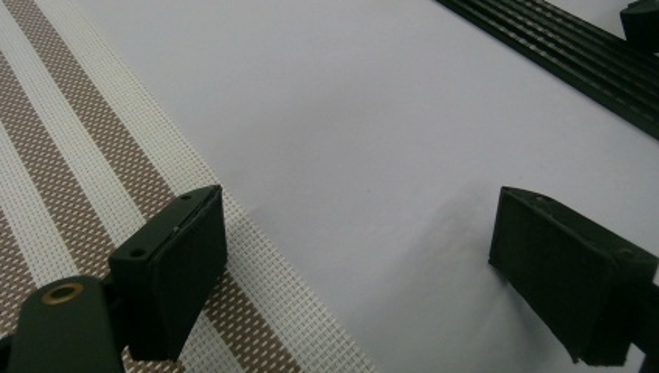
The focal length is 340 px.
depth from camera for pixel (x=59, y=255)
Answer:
Approx. 102 millimetres.
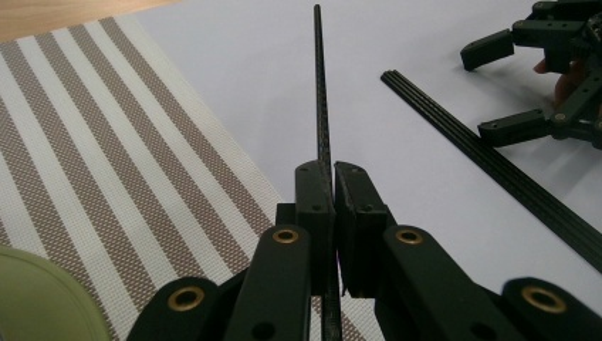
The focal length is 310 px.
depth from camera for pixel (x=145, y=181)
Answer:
Approx. 182 millimetres.
